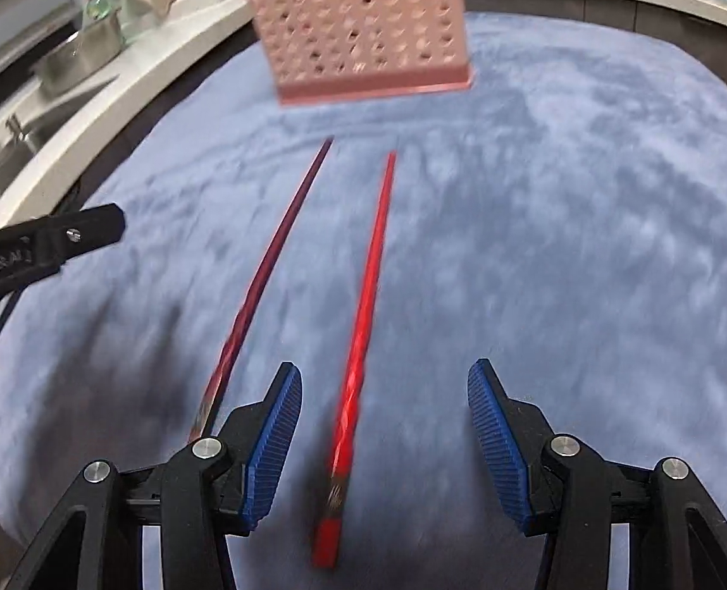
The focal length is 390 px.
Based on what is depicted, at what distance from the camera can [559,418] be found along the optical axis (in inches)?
5.39

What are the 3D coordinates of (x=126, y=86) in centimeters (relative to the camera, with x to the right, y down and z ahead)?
(-33.5, -28.2, 41.5)

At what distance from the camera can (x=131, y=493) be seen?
0.227 ft

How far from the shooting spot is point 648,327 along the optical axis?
0.14 meters

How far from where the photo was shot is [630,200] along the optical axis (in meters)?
0.18

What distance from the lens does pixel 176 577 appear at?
1.81 inches

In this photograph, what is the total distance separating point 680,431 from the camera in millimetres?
115

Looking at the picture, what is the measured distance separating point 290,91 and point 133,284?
0.742 feet

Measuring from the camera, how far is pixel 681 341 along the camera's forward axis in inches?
5.31

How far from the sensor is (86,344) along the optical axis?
0.22 m

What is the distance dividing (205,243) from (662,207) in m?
0.29

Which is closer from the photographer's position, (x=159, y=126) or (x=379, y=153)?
(x=379, y=153)

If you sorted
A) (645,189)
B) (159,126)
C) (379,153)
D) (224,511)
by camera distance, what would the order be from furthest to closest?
1. (159,126)
2. (379,153)
3. (645,189)
4. (224,511)

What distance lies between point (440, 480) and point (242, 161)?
26.7 centimetres

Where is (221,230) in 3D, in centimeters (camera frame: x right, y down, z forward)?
(-9.5, -4.2, 24.5)

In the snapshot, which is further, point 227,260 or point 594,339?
point 227,260

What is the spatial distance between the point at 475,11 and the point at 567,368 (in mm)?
783

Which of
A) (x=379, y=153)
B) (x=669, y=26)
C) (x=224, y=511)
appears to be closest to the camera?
(x=224, y=511)

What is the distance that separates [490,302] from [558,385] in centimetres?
5.1

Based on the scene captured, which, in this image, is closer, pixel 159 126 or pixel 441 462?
pixel 441 462

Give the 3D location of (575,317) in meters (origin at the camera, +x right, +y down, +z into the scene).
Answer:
(0.095, 0.011, 0.159)

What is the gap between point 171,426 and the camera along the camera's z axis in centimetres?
17.3

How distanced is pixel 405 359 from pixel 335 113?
0.766ft
